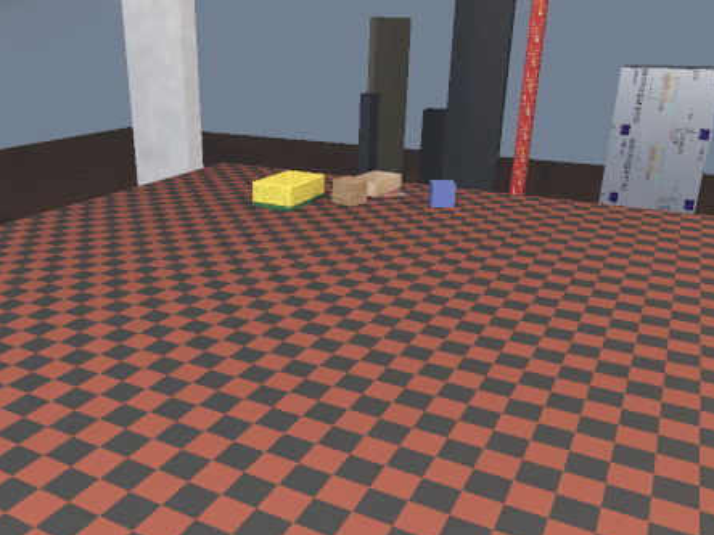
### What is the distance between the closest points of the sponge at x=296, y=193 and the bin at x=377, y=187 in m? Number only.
0.055

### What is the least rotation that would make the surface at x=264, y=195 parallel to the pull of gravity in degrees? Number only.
1

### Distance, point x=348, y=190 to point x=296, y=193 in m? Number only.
0.083

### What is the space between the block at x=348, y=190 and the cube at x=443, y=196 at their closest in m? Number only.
0.102

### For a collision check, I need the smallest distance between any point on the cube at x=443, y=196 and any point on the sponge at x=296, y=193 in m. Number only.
0.173

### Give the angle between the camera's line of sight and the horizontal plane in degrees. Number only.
19

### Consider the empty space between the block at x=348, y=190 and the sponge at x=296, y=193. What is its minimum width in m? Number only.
0.029

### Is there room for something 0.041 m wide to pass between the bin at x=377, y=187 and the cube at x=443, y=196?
Yes.

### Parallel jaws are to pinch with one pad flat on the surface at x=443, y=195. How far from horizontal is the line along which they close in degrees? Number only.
0

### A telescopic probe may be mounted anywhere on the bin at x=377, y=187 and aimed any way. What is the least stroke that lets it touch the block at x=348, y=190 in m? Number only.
0.040

